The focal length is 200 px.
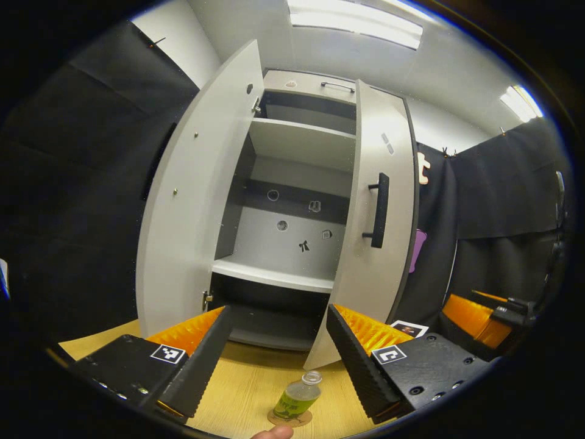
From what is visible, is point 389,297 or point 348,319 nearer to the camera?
point 348,319

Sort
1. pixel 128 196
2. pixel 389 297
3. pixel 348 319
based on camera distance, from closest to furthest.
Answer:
pixel 348 319
pixel 389 297
pixel 128 196

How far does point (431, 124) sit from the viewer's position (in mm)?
1290

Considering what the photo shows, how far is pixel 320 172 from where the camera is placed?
0.697m

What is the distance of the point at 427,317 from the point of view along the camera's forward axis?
0.955 metres

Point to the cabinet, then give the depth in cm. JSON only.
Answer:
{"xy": [295, 183], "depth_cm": 68.9}

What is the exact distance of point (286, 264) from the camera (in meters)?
0.679

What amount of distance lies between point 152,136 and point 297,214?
818mm

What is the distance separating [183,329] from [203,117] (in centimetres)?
26.5

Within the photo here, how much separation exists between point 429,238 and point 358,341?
1.174 meters

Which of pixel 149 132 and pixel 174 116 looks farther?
pixel 174 116

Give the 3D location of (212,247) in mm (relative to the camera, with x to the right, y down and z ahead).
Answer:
(-163, 66, 379)

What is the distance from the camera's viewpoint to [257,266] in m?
0.539

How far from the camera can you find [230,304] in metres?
0.590

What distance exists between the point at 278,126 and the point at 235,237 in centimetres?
43.2

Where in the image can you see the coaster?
(292, 422)

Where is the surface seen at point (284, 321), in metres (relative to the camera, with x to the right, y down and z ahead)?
(-0.022, 0.374, 0.559)

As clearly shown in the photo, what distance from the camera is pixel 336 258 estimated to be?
0.693 m

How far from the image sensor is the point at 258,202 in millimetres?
678
